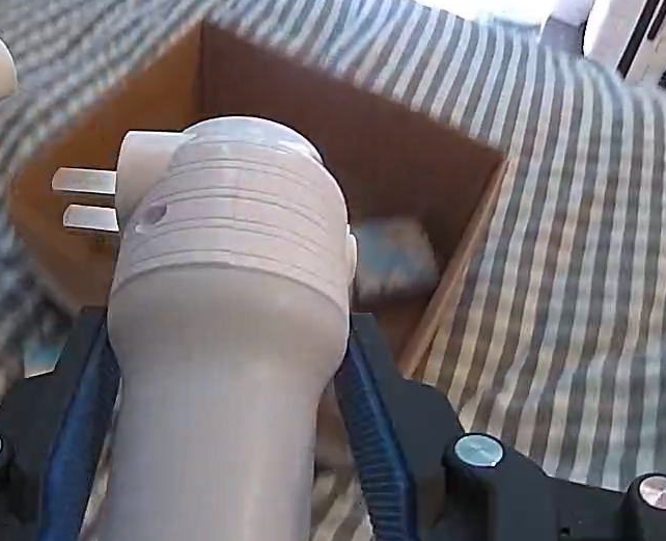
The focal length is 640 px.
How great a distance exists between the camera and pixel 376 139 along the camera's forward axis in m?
0.42

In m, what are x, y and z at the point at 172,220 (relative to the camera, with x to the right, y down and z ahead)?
(-0.027, -0.008, 0.107)

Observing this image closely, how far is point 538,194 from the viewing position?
48.2 cm

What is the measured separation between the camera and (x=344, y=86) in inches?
15.77

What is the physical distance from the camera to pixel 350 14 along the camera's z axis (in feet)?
2.06

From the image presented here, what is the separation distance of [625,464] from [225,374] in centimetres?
31.9

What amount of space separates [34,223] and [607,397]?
1.141 feet

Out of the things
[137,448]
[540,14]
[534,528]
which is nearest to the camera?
[534,528]

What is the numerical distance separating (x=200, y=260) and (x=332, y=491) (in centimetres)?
28.5

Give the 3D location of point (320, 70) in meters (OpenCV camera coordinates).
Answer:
(-0.007, -0.128, 0.399)

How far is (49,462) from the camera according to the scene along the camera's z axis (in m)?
0.08

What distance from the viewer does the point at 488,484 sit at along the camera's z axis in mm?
80

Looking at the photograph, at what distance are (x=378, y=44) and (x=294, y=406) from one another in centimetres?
55.4

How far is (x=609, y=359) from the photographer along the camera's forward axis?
1.294 ft

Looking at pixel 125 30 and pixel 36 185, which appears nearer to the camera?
pixel 36 185

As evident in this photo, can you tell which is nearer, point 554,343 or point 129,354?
point 129,354

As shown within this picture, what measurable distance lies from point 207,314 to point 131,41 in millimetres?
514

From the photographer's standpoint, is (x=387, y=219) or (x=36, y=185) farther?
(x=387, y=219)

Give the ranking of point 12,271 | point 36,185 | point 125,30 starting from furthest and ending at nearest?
point 125,30, point 12,271, point 36,185

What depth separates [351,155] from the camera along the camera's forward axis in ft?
1.45

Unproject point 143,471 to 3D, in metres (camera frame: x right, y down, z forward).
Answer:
(-0.027, 0.031, 0.091)

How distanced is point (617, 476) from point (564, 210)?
0.21 meters

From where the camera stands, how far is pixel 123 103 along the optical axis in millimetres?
358
